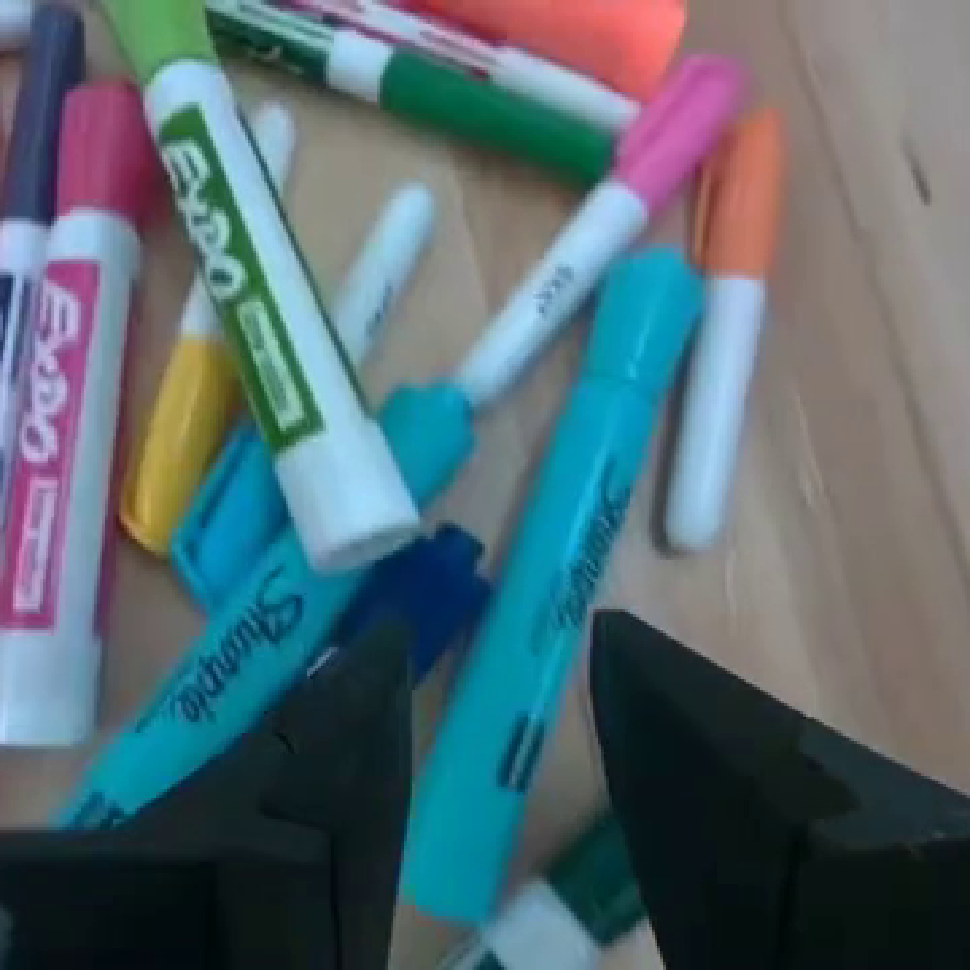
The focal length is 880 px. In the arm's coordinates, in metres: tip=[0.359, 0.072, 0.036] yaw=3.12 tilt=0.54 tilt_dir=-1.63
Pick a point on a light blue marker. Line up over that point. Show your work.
Light blue marker: at (556, 583)
Going straight down, the gripper lands at: (479, 641)
Error right in the image ≈ 0.013 m
Error up in the image ≈ 0.009 m
Image right, in the arm's axes = (cos(yaw), sin(yaw)) = (cos(3.12), sin(3.12)) = (-1.000, 0.022)
Image up, in the arm's axes = (-sin(yaw), cos(yaw)) = (-0.022, -1.000)
Move = error right × image right + error up × image up = 0.013 × (-1.000, 0.022) + 0.009 × (-0.022, -1.000) = (-0.013, -0.009) m
New position = tip + move = (0.359, 0.072) + (-0.013, -0.009) = (0.346, 0.063) m
Length of the move = √((-0.013)² + (-0.009)²) = 0.016 m
Already lined up (within 0.02 m)? 0.016 < 0.02, so yes
